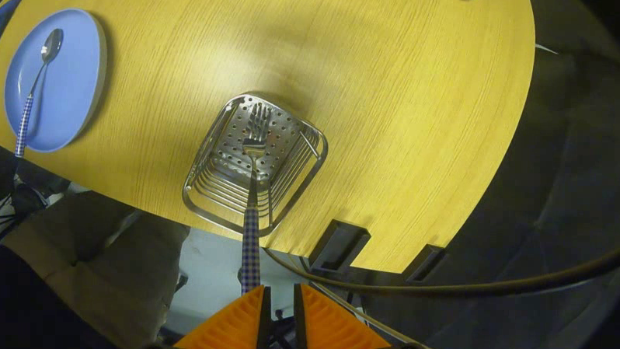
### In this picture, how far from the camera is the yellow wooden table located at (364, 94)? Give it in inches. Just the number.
10.1

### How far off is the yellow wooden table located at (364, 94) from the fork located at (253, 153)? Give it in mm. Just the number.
137

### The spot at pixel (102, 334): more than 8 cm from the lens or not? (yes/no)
Yes.

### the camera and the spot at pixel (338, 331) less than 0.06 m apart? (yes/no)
No.

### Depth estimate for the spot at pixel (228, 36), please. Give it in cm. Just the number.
21.2

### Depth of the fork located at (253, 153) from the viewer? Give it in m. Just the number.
0.252

